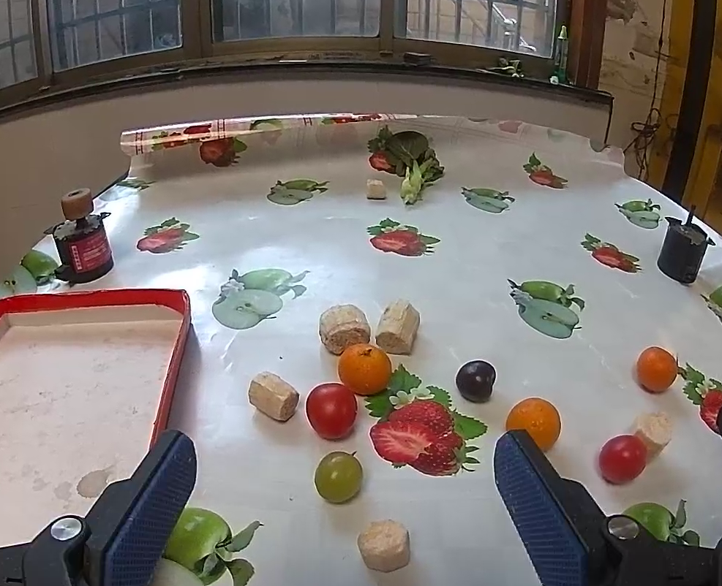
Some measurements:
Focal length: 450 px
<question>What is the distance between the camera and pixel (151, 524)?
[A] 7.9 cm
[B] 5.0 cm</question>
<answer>[A] 7.9 cm</answer>
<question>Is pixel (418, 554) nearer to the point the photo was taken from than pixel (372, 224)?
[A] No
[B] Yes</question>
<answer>[B] Yes</answer>
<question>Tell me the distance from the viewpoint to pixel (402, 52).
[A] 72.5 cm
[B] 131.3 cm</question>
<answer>[B] 131.3 cm</answer>
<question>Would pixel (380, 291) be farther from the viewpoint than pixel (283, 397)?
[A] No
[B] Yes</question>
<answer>[B] Yes</answer>
